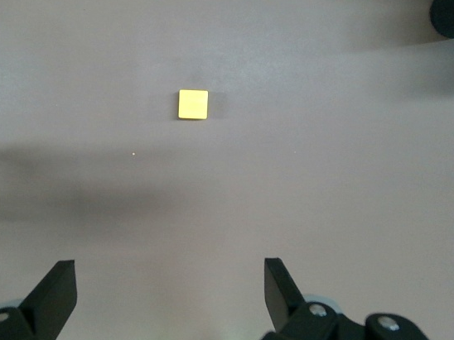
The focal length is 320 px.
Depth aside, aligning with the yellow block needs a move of 1 inch to the right and 4 inches up.
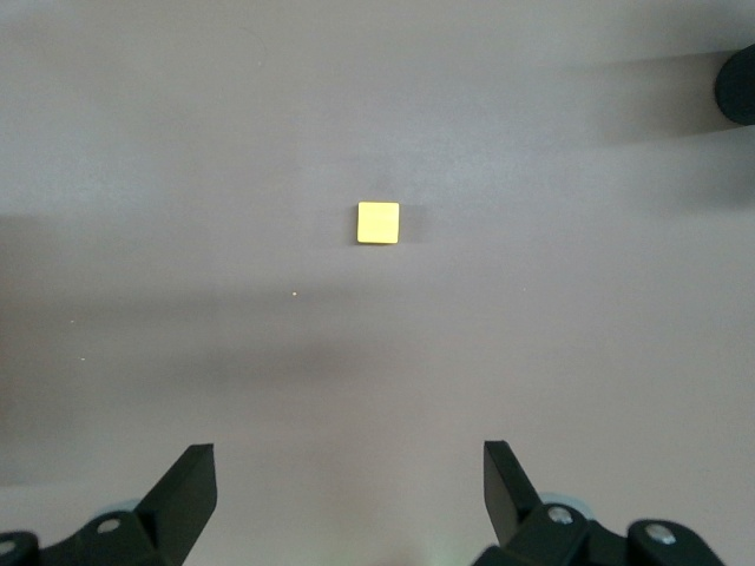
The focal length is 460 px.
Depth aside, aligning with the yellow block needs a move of 1 inch to the right and 4 inches up.
